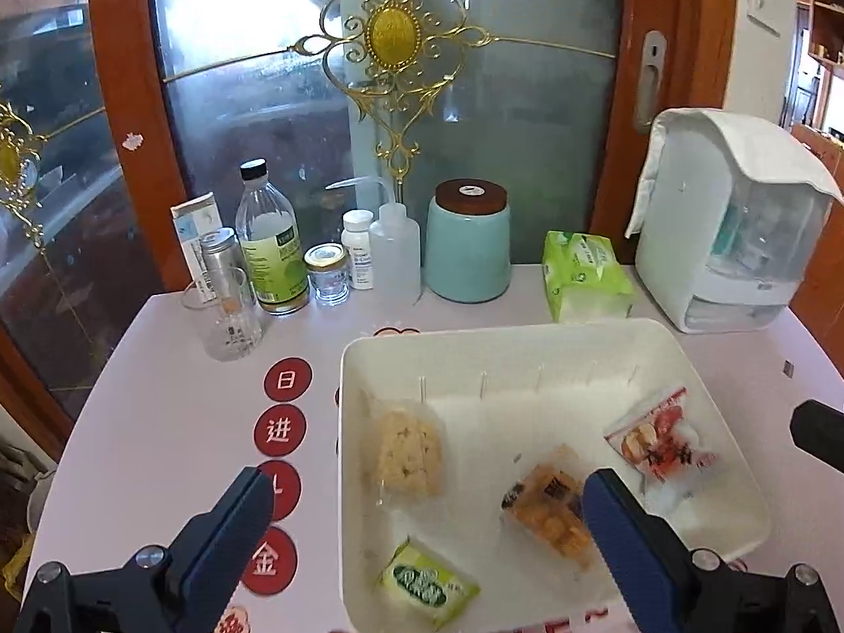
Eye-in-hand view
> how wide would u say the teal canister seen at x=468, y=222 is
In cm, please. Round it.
10 cm
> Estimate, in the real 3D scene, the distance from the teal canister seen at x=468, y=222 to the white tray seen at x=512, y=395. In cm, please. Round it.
20 cm
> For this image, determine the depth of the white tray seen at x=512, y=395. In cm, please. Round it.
41 cm
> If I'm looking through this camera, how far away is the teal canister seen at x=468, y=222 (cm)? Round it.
44 cm
